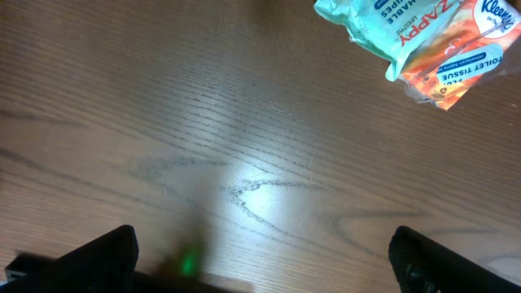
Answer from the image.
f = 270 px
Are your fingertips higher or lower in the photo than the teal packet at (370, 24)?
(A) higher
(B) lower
(B)
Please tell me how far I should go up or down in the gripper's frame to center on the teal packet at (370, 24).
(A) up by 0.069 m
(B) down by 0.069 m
(A)
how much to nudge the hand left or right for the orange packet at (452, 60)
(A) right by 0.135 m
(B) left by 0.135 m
(A)
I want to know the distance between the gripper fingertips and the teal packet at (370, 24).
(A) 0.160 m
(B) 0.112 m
(A)
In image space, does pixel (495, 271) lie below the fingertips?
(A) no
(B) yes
(B)
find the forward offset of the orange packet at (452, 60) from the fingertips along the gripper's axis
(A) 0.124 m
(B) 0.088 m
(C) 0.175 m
(A)
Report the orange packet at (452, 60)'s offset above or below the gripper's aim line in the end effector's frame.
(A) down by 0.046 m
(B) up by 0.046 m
(B)
